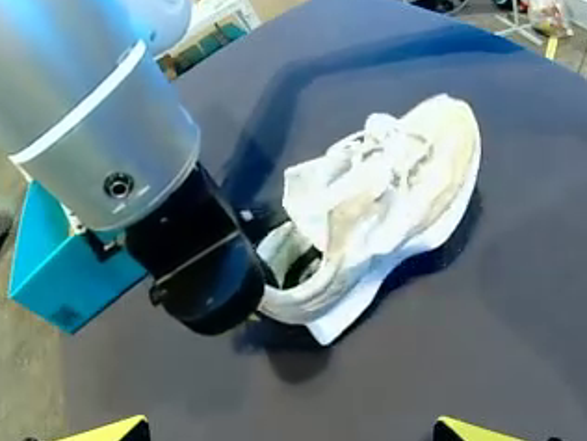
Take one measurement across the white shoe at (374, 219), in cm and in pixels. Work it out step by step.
True size: about 12.2 cm
Edges: (321, 159), (407, 257)
Apparent size = sqrt((407 - 321)^2 + (257 - 159)^2) = 130 px
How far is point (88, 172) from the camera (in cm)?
17.2
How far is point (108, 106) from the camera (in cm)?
15.5
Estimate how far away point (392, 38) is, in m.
0.672
